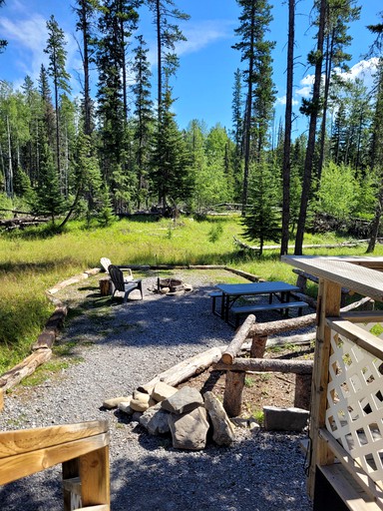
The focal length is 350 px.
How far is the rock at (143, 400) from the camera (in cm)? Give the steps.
Edges: (129, 402), (155, 402)
Actual span ≈ 31.9 cm
Span in the image = 155 − 129 = 26 px
Distance = focal length × actual span ÷ span in the image = 350 × 31.9 ÷ 26 = 429.4 cm
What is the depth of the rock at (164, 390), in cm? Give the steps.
Edges: (156, 383), (174, 393)
Actual span ≈ 26.9 cm
Span in the image = √((174 − 156)² + (393 − 383)²) = 21 px
Distance = focal length × actual span ÷ span in the image = 350 × 26.9 ÷ 21 = 448.3 cm
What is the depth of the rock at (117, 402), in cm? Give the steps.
Edges: (102, 406), (131, 398)
Actual span ≈ 39.3 cm
Span in the image = √((131 − 102)² + (406 − 398)²) = 30 px
Distance = focal length × actual span ÷ span in the image = 350 × 39.3 ÷ 30 = 458.5 cm
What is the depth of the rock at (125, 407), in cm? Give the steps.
Edges: (118, 409), (132, 409)
Actual span ≈ 18.0 cm
Span in the image = 132 − 118 = 14 px
Distance = focal length × actual span ÷ span in the image = 350 × 18.0 ÷ 14 = 450.0 cm
